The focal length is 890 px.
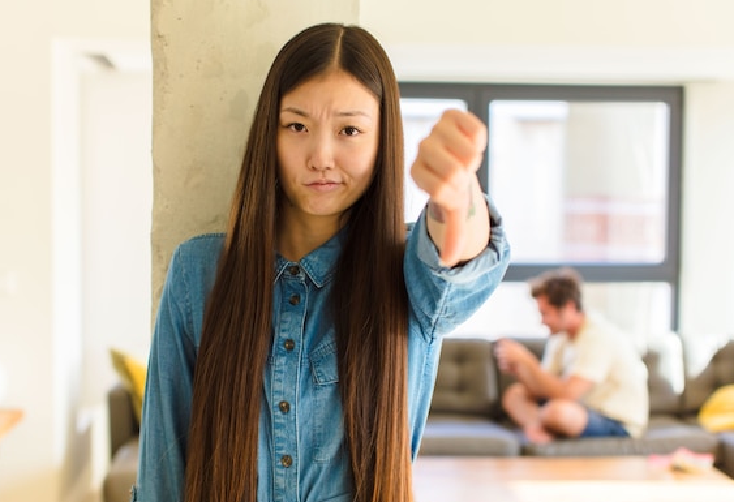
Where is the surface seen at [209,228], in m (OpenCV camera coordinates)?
(-0.24, -0.03, 1.35)

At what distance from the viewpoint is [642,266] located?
17.2 ft

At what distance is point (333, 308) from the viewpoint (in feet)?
3.69

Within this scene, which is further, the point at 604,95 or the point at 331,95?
the point at 604,95

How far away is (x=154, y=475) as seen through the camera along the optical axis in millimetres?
1156

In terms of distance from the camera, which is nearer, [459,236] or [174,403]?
[459,236]

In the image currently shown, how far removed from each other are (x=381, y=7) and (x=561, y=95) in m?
1.57

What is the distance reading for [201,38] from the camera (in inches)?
52.8

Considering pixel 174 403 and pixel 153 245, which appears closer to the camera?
pixel 174 403

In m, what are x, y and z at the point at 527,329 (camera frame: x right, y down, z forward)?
(0.96, 0.47, 5.33)

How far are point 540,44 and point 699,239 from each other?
1.90 m

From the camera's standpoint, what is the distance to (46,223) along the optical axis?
3.73 m

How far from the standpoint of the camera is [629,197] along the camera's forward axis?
5.27 m

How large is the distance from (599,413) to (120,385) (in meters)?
2.16

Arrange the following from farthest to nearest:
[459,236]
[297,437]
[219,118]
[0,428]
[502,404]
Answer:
[502,404] → [0,428] → [219,118] → [297,437] → [459,236]

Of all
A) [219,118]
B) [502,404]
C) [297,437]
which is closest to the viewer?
[297,437]

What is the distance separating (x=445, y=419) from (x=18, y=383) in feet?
6.49

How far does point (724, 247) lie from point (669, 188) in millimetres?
463

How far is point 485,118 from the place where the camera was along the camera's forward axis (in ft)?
16.7

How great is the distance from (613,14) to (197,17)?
3051 millimetres

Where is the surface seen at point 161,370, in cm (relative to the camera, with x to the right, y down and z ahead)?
(-26, 15, 114)

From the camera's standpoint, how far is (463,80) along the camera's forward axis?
16.7ft

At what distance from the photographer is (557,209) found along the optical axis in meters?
5.23
